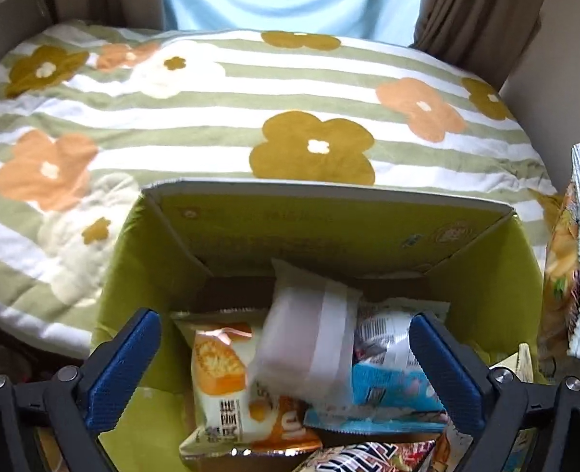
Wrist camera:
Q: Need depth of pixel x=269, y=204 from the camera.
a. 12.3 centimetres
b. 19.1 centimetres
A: b
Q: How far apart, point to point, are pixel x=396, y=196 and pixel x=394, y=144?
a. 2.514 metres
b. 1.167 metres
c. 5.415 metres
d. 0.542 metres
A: d
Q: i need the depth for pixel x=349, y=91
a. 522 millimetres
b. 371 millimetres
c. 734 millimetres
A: c
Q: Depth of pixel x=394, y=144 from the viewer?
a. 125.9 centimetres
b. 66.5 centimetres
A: b
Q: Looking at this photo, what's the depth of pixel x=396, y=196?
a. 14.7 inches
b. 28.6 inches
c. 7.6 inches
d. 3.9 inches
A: c
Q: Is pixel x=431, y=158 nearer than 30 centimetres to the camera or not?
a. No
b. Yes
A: a
